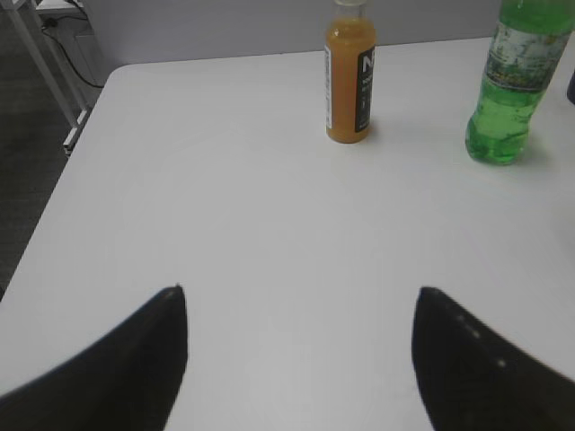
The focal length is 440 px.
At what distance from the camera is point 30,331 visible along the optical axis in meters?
0.35

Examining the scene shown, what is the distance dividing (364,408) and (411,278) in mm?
116

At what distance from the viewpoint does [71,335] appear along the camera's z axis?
34.8 centimetres

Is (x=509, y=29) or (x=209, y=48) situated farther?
(x=209, y=48)

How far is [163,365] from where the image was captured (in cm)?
10.1

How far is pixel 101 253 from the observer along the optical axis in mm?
402

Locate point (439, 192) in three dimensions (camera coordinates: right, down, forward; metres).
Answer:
(0.150, -0.011, 0.444)

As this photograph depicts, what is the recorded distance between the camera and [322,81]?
0.59 meters

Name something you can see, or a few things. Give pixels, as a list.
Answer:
- white frame leg (46,73)

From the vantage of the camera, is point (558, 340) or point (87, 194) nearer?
point (558, 340)

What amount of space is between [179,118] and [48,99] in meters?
1.66

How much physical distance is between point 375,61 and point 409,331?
0.41 meters

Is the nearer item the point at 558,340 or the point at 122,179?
the point at 558,340

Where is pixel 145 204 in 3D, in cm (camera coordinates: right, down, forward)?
(-14.4, 0.1, 44.2)

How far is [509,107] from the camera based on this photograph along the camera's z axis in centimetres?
40.2

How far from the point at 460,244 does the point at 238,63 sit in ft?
1.30

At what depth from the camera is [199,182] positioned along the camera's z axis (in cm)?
46.1

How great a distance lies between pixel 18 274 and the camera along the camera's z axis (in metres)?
0.39
